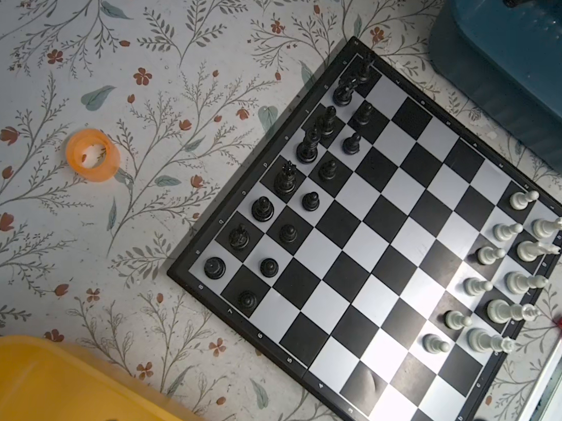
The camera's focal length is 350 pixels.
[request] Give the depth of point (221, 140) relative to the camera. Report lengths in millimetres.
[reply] approximately 342 millimeters
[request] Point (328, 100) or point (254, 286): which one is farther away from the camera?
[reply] point (328, 100)
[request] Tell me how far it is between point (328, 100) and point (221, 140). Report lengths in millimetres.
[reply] approximately 109 millimeters
